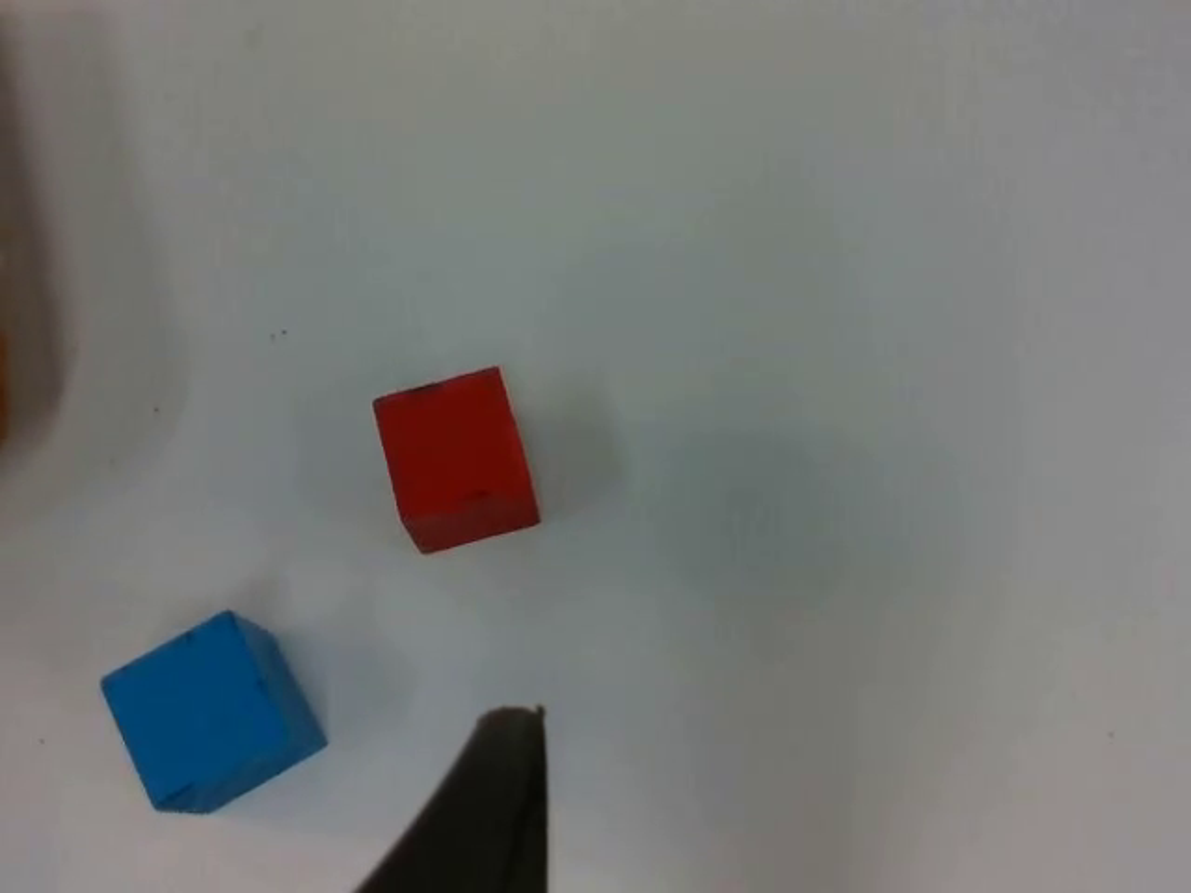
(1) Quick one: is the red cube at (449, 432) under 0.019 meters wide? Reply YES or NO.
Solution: NO
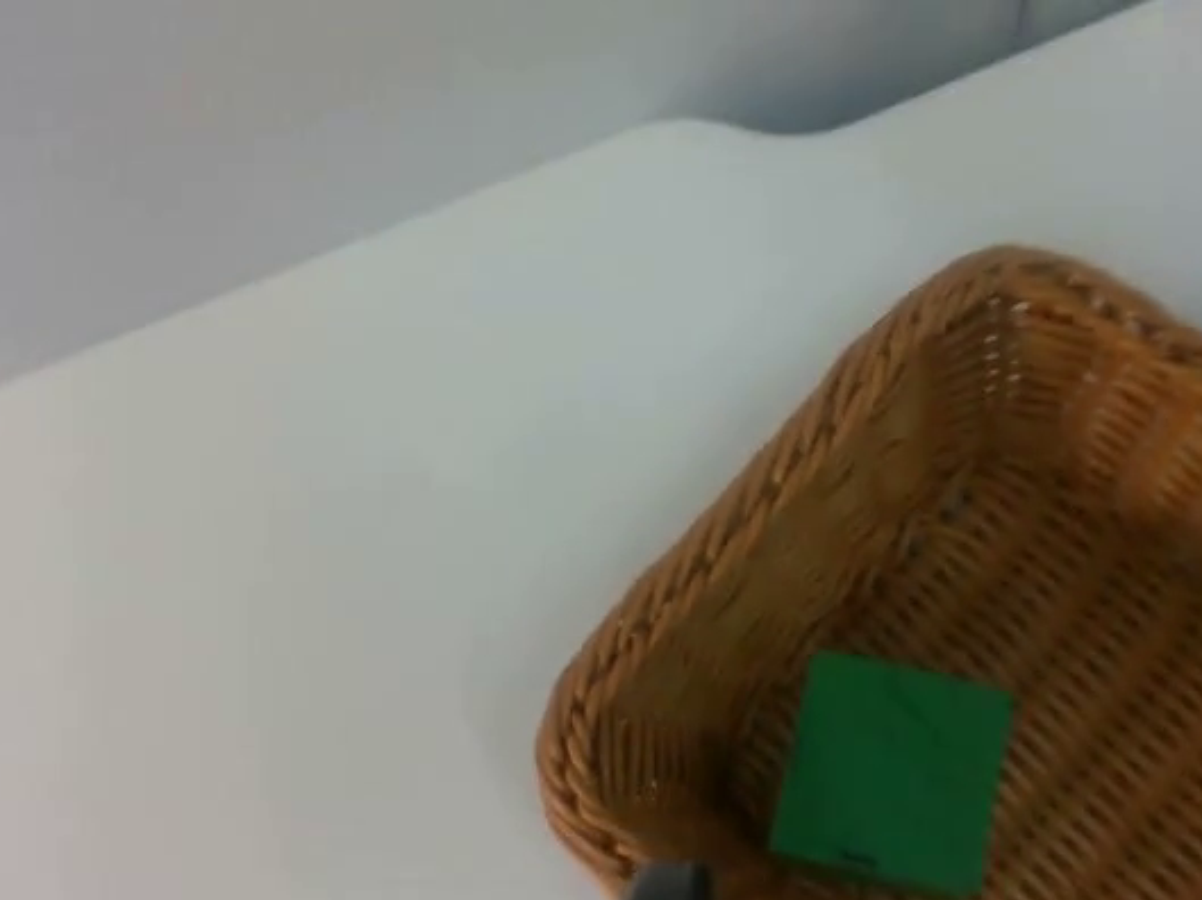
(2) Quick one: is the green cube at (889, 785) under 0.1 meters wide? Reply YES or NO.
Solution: YES
